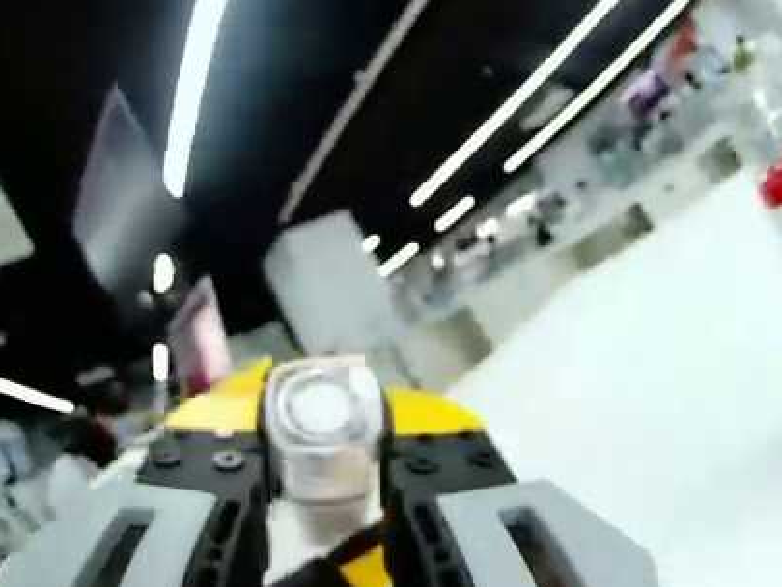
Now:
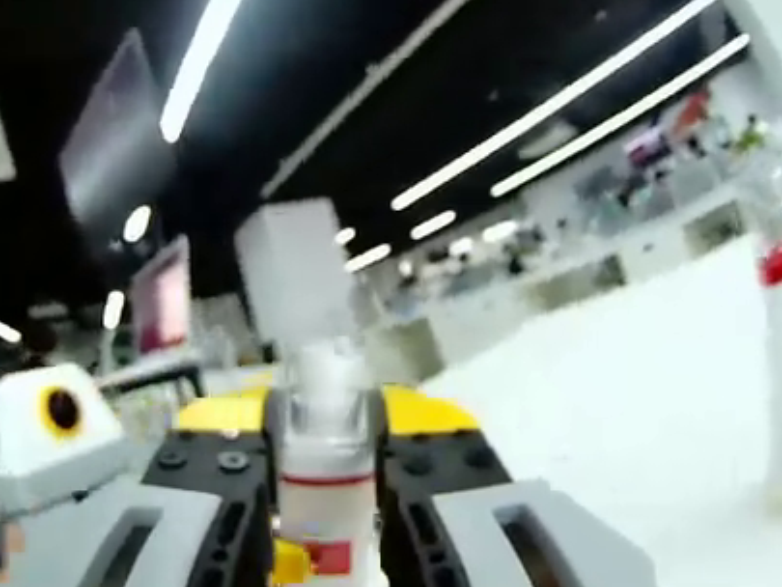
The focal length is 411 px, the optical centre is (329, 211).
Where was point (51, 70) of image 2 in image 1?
[48, 141]
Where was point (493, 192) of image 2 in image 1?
[506, 168]
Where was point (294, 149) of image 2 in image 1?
[302, 169]
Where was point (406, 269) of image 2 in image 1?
[438, 262]
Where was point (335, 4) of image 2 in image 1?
[309, 20]
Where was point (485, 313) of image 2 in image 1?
[522, 288]
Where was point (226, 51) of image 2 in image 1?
[215, 88]
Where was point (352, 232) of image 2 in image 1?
[377, 238]
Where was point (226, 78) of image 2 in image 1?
[221, 114]
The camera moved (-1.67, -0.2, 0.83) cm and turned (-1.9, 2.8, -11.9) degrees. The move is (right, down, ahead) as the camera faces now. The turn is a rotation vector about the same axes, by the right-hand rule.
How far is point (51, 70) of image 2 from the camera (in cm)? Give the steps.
Match in image 1: (48, 141)
Lens distortion: too large to triangulate
Estimated depth ≈ 206.7 cm
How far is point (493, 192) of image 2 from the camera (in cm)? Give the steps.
Match in image 1: (506, 168)
Lens distortion: too large to triangulate
Estimated depth ≈ 519.1 cm
